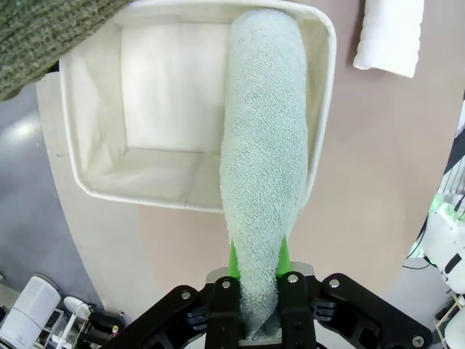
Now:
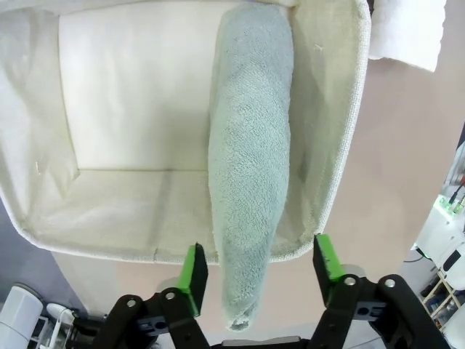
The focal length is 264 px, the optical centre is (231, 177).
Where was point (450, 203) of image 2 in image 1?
[454, 211]
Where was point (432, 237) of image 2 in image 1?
[436, 242]
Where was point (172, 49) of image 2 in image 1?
[208, 59]
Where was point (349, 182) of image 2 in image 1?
[348, 175]
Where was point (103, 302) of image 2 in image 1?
[120, 300]
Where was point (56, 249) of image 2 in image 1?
[107, 198]
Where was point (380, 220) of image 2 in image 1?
[379, 214]
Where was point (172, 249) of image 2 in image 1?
[198, 201]
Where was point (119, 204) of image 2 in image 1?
[159, 172]
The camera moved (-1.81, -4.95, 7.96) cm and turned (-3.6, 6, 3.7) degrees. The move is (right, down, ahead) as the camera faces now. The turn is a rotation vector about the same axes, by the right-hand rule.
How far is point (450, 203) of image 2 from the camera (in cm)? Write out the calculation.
Same point in image 1: (454, 211)
Lens distortion: too large to triangulate
Depth: about 53.6 cm
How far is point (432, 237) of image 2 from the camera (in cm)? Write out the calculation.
Same point in image 1: (436, 242)
Lens distortion: too large to triangulate
Depth: about 52.7 cm
